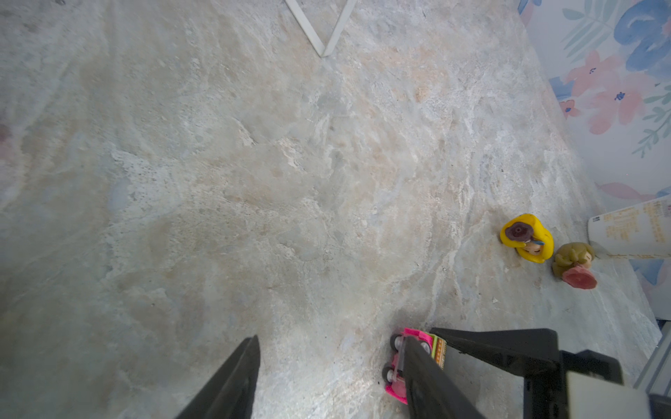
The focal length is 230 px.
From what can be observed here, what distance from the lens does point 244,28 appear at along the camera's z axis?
0.211m

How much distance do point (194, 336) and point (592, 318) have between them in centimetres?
48.3

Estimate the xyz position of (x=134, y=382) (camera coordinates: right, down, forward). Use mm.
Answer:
(-107, 86, 128)

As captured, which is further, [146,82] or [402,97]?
[402,97]

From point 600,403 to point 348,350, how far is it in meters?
0.147

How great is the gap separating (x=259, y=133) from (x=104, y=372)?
168 millimetres

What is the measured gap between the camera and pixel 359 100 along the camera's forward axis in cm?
24.6

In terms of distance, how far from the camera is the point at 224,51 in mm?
197

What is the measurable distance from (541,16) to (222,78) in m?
0.695

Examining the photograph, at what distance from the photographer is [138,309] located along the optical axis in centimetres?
13.6

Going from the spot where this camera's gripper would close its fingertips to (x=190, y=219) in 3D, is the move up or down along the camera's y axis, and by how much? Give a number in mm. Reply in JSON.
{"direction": "up", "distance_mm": 48}

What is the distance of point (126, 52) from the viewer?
6.59 inches

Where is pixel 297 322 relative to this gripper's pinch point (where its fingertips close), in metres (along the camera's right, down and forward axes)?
(-0.022, 0.022, 0.075)

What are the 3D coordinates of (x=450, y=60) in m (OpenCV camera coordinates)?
(0.172, -0.205, 0.335)

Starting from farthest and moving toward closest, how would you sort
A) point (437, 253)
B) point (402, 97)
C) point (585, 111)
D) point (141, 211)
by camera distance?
point (585, 111) → point (402, 97) → point (437, 253) → point (141, 211)

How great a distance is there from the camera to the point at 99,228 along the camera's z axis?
0.138m

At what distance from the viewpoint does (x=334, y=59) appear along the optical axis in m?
0.246

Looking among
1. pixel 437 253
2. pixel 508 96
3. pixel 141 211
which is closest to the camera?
pixel 141 211

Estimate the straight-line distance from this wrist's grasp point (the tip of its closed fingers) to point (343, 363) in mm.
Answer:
97

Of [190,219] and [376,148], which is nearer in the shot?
[190,219]

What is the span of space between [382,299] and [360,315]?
0.083 feet

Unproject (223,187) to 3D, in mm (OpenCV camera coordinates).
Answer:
(-78, -18, 171)

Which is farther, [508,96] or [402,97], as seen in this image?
[508,96]

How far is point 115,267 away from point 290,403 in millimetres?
134

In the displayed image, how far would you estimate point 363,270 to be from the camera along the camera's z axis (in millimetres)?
200

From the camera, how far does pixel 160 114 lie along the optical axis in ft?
0.546

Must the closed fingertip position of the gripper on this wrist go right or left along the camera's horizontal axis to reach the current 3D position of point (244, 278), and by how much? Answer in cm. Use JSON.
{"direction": "left", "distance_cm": 5.9}
